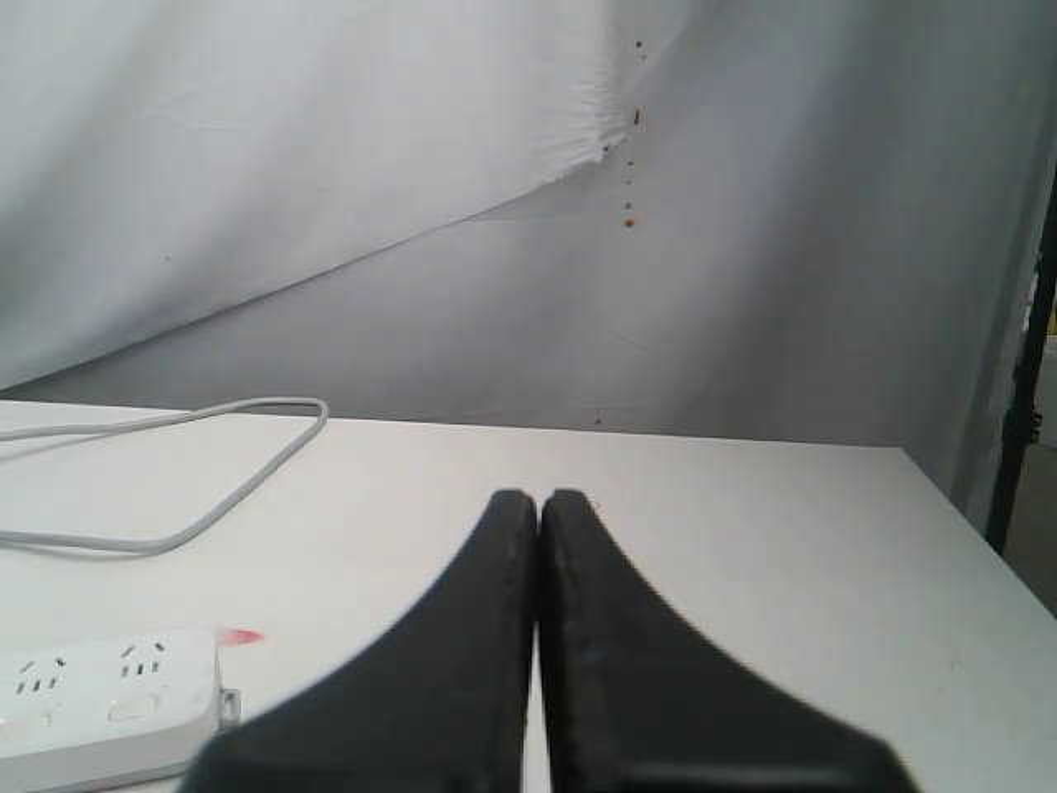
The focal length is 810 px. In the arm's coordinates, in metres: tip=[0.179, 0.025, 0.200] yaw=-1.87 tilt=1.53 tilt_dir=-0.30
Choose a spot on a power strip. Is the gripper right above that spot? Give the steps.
Power strip: at (108, 702)
Spot straight below the gripper: below the picture
Error right in the picture ≈ -0.166 m
Error up in the picture ≈ 0.166 m
Picture right, in the arm's axes = (cos(yaw), sin(yaw)) = (cos(-1.87), sin(-1.87)) = (-0.295, -0.956)
Picture up, in the arm's axes = (-sin(yaw), cos(yaw)) = (0.956, -0.295)
Move = error right * picture right + error up * picture up = -0.166 * (-0.295, -0.956) + 0.166 * (0.956, -0.295) = (0.208, 0.110) m
Target = tip + move = (0.179, 0.025) + (0.208, 0.110) = (0.387, 0.135) m
Distance to move = sqrt(0.208^2 + 0.110^2) = 0.235 m
Lined up (within 0.02 m)? 0.235 >= 0.02, so no
